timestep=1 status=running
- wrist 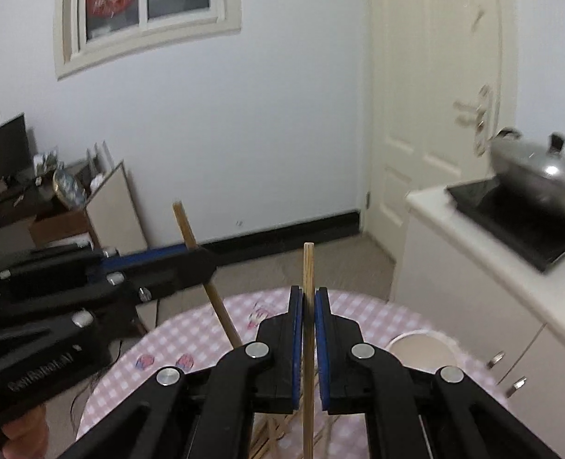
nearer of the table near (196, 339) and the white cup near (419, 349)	white cup
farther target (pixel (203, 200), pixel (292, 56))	pixel (203, 200)
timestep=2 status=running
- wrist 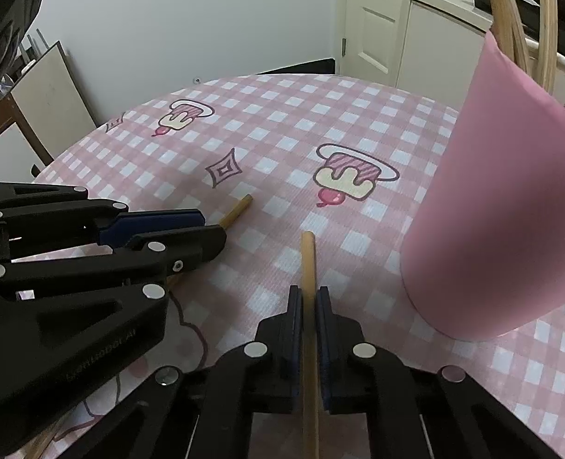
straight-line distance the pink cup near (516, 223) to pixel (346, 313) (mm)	85
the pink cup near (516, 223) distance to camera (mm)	52
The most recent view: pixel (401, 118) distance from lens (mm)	194
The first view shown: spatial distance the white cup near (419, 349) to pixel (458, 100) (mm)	990
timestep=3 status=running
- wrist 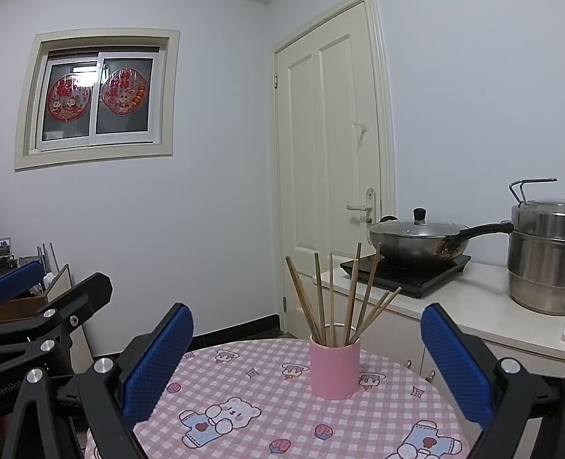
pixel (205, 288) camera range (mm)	1788
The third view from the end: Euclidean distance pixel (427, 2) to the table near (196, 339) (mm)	1355
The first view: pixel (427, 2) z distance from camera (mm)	780
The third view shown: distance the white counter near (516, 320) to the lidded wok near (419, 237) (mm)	323
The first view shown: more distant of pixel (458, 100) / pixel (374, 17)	pixel (374, 17)
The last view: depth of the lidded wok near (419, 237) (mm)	664
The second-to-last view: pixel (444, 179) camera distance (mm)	84
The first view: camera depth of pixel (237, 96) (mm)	1361
